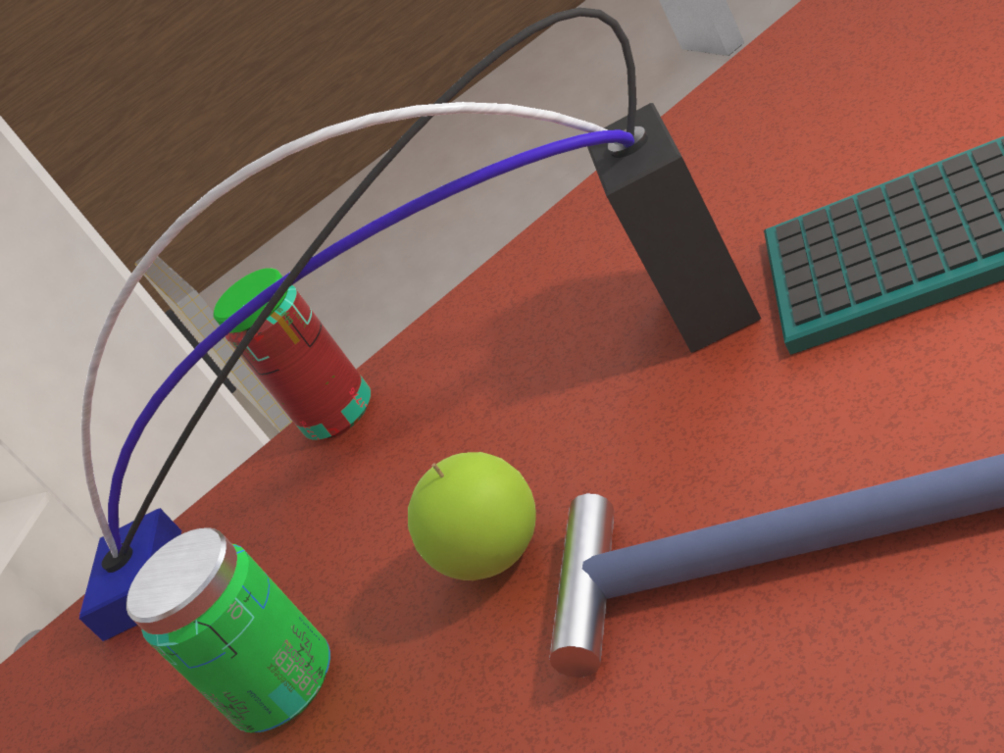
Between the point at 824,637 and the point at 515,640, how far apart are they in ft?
0.596

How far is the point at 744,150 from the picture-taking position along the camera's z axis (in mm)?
984

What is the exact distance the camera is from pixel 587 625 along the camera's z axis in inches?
25.83

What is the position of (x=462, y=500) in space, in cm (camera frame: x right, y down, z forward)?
(-2.3, 7.1, 71.4)

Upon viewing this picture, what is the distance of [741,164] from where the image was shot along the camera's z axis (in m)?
0.971

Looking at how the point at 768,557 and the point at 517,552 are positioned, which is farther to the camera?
the point at 517,552

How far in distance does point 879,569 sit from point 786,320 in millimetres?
206

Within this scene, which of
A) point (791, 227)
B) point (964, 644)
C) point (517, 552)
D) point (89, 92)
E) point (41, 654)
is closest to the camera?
point (964, 644)

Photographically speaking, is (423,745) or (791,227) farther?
(791,227)

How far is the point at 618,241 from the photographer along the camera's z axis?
3.201ft

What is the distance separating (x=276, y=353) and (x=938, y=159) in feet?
1.595

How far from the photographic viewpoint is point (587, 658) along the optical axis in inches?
25.58

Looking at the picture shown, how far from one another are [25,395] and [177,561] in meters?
1.119

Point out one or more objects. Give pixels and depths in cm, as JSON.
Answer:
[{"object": "hammer", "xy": [741, 545], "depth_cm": 64.5}]

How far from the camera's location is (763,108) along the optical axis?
1.020 meters

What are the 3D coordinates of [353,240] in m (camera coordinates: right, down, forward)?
(-0.091, -0.083, 0.759)

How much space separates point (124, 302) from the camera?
2.449ft

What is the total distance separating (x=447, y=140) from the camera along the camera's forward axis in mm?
3769
